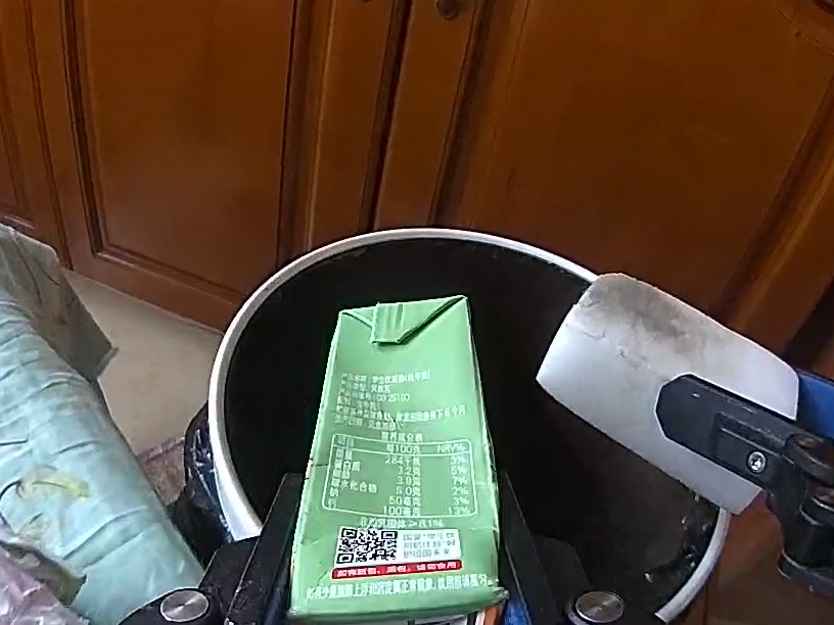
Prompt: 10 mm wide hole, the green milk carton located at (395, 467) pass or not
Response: no

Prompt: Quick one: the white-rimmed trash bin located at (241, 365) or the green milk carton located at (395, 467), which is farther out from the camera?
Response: I think the white-rimmed trash bin.

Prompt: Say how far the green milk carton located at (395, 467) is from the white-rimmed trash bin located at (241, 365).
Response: Best guess: 130 mm.

